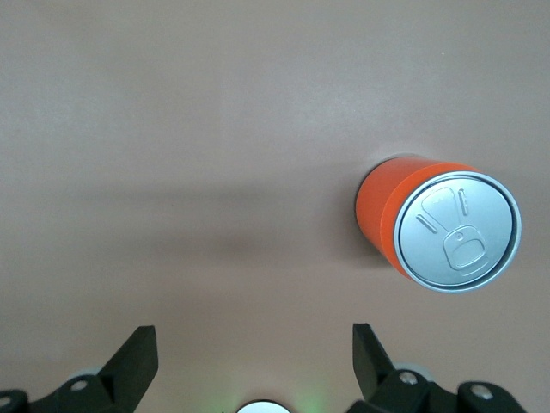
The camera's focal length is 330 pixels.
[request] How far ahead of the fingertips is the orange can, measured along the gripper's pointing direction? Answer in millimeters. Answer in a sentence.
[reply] The along-axis distance from the fingertips to the orange can works out to 267 mm.
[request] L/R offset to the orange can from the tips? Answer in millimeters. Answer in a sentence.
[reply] Centering the tool tip on the orange can calls for a sideways translation of 230 mm right.
